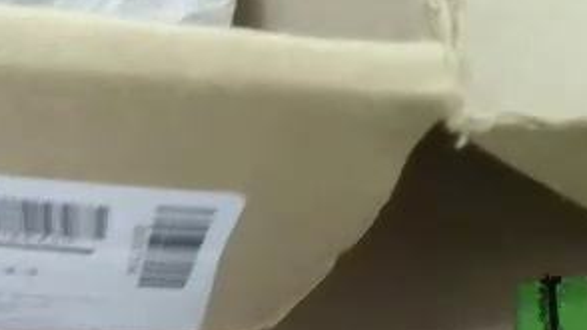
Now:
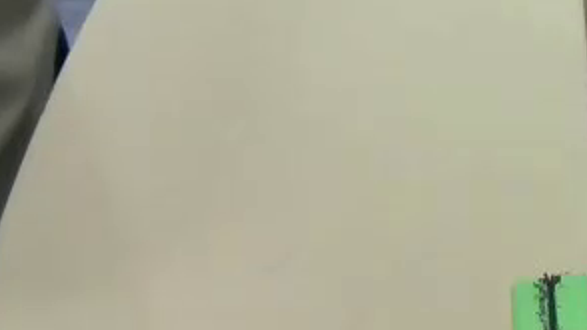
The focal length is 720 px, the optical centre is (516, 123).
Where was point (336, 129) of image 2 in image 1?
out of view
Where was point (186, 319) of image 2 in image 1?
out of view
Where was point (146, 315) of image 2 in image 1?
out of view
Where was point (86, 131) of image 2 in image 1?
out of view
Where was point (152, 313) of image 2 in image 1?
out of view
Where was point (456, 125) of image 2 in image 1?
out of view
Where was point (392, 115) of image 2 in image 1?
out of view
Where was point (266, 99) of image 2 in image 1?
out of view
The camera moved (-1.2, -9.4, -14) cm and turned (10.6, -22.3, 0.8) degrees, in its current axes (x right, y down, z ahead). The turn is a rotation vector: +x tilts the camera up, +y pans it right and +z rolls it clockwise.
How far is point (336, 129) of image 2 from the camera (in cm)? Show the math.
In image 1: out of view, so can't triangulate
Depth by eye ≈ 25.2 cm
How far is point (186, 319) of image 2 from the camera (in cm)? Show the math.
In image 1: out of view, so can't triangulate
Depth by eye ≈ 19.7 cm
